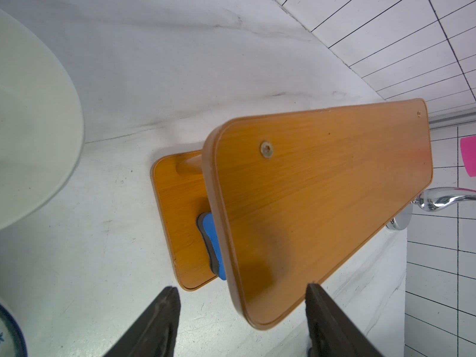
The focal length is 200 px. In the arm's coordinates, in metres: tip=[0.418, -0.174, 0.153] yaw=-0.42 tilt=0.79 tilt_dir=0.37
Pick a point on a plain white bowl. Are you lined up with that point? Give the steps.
Plain white bowl: pixel (13, 123)
Spot straight below the gripper: (237, 293)
Offset right in the picture ~ -0.107 m
Offset up in the picture ~ 0.092 m
Picture right, in the arm's axes = (cos(yaw), sin(yaw)) = (cos(-0.42), sin(-0.42)) = (0.913, -0.408)
Picture up, in the arm's axes = (-sin(yaw), cos(yaw)) = (0.408, 0.913)
Move = offset right * picture right + offset up * picture up = -0.107 * (0.913, -0.408) + 0.092 * (0.408, 0.913) = (-0.060, 0.128) m
Goal = tip + move = (0.418, -0.174) + (-0.060, 0.128) = (0.358, -0.046) m
Distance to move = sqrt((-0.060)**2 + 0.128**2) = 0.141 m
Lined up (within 0.02 m)? 0.141 >= 0.02, so no
